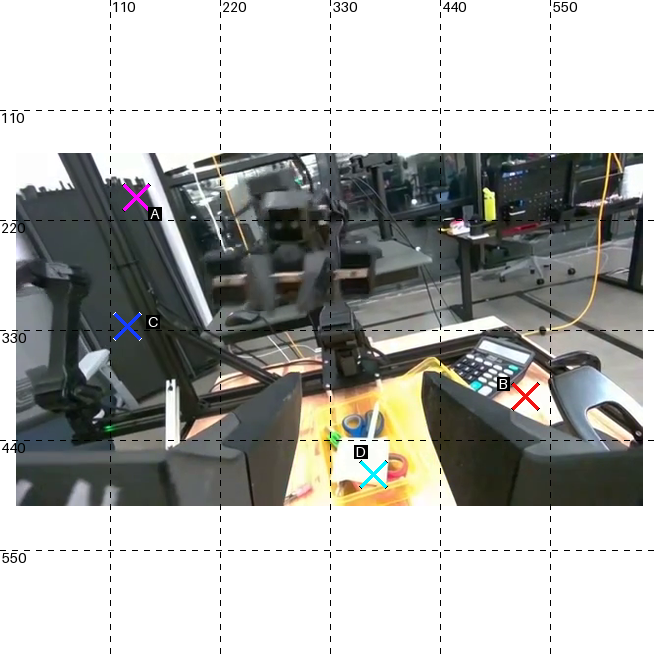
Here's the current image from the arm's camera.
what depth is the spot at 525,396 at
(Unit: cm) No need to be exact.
54
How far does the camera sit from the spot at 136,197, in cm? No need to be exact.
278
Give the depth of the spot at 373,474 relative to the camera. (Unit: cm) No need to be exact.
42
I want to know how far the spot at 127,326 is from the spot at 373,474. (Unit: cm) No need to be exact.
278
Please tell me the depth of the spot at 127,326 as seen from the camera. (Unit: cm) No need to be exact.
257
